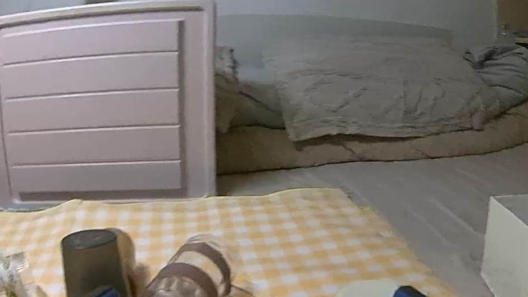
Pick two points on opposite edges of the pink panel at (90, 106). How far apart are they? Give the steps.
Actual size ~ 7.0 cm
Edges: (90, 92), (92, 127)
Apparent size = sqrt((92 - 90)**2 + (127 - 92)**2) = 35 px
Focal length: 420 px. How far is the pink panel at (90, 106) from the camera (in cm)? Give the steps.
Distance from the camera = focal length * actual size / apparent size = 420 * 7.0 / 35 = 84.0 cm
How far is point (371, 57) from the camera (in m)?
1.169
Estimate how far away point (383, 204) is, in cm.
80.4
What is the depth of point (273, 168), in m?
1.054
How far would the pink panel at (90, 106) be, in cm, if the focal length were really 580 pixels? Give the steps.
Distance from the camera = focal length * actual size / apparent size = 580 * 7.0 / 35 = 116.0 cm
